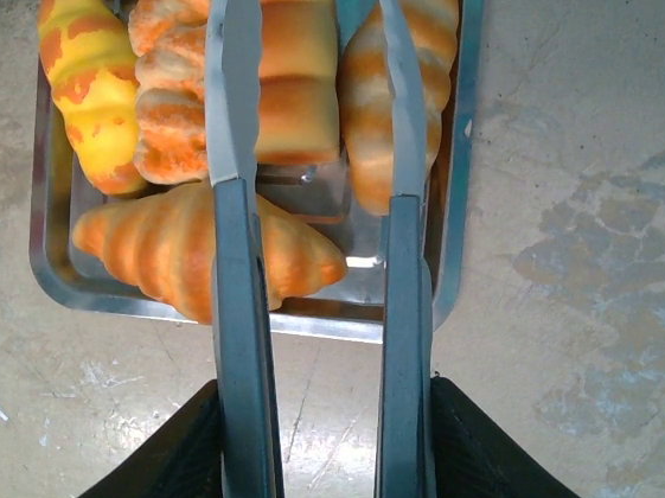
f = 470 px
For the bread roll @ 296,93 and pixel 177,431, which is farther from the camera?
the bread roll @ 296,93

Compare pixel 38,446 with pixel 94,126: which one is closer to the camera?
pixel 94,126

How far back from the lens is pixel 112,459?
29.4 cm

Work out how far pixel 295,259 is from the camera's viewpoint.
23.1 cm

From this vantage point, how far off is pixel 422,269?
9.2 cm

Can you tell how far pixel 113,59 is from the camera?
24.5 cm

